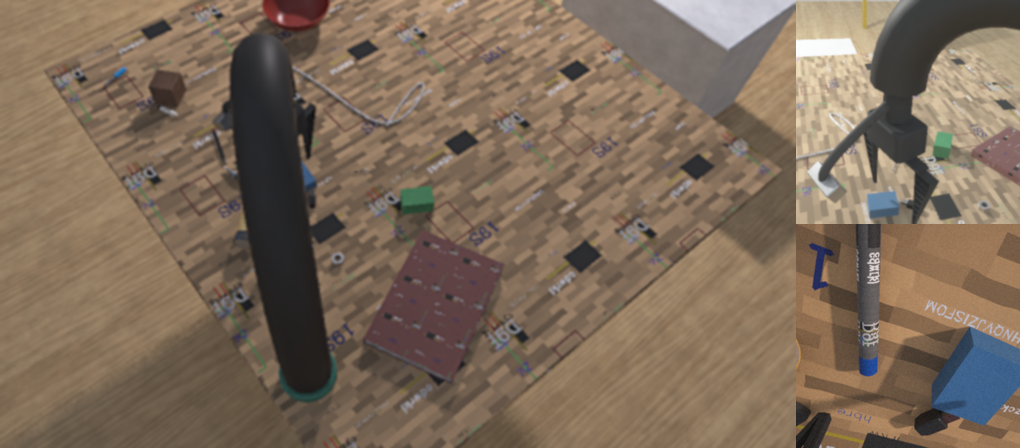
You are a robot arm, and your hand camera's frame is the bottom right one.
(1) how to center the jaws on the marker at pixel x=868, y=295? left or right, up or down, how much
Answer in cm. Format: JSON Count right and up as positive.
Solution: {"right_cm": -3.2, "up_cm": 5.7}
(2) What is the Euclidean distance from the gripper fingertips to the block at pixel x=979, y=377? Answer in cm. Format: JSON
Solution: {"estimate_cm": 3.5}
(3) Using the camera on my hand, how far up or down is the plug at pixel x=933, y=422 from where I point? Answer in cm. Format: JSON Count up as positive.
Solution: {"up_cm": -3.8}
